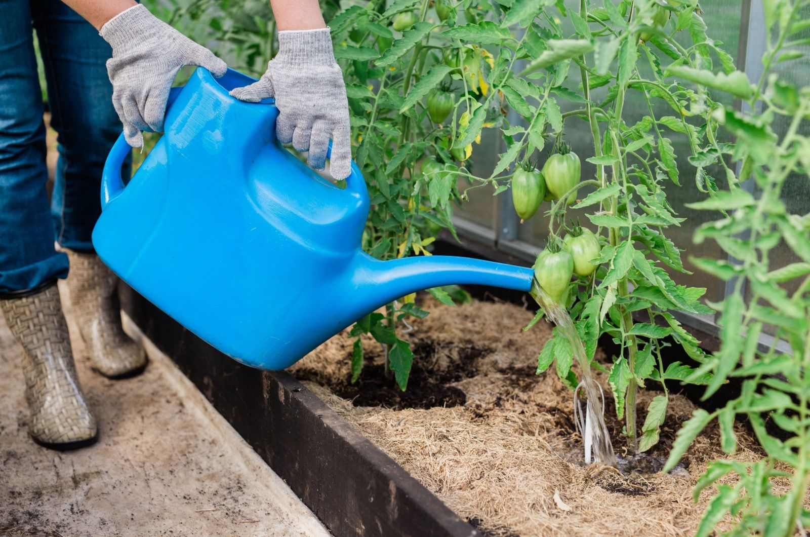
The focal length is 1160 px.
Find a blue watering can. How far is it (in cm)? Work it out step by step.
Location: (252, 233)
Opposite edges: (106, 168), (527, 289)
Size in the image = sqrt((527 - 106)^2 + (289 - 168)^2) = 438 px
True size ≈ 53.7 cm
Distance = focal length * true size / size in the image = 1160 * 53.7 / 438 = 142.2 cm
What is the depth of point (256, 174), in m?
1.414
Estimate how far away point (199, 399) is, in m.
1.906
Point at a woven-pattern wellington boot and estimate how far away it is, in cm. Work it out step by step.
Location: (102, 318)
Opposite edges: (76, 252), (123, 376)
Size in the image = sqrt((123 - 76)^2 + (376 - 252)^2) = 133 px
True size ≈ 23.2 cm
Distance = focal length * true size / size in the image = 1160 * 23.2 / 133 = 202.3 cm
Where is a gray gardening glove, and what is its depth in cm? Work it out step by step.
Location: (307, 99)
Opposite edges: (284, 31), (336, 179)
Size in the image = sqrt((336 - 284)^2 + (179 - 31)^2) = 157 px
True size ≈ 18.9 cm
Distance = focal length * true size / size in the image = 1160 * 18.9 / 157 = 139.6 cm
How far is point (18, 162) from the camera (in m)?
1.699
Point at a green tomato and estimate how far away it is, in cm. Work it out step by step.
Location: (554, 273)
Opposite edges: (549, 249), (558, 303)
Size in the image = sqrt((558 - 549)^2 + (303 - 249)^2) = 55 px
True size ≈ 6.4 cm
Distance = focal length * true size / size in the image = 1160 * 6.4 / 55 = 135.0 cm
